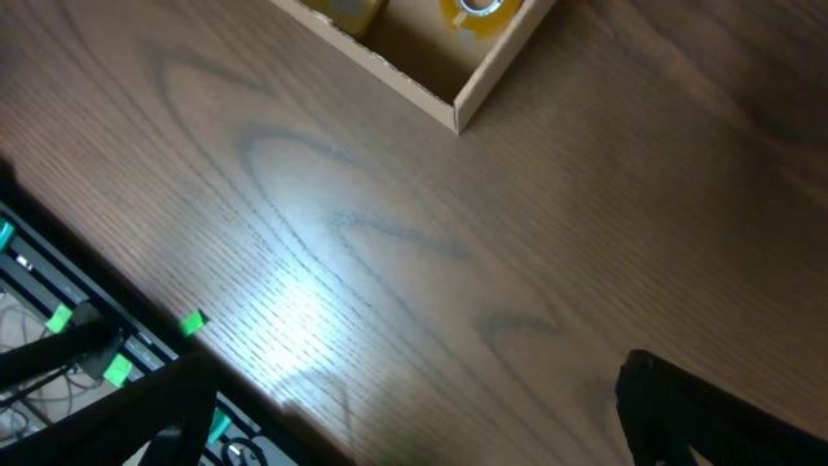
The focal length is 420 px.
fingertip move to the yellow tape roll at column 479, row 23 = right by 4.4 centimetres, up by 8.1 centimetres, forward by 24.0 centimetres
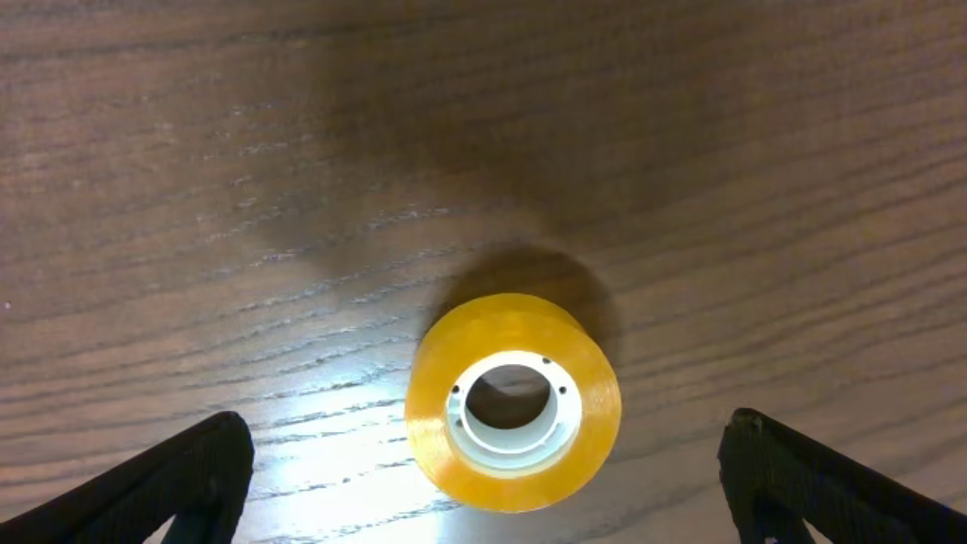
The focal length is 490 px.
fingertip move to the yellow tape roll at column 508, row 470 = right by 0.8 centimetres, down by 3.2 centimetres, forward by 2.5 centimetres
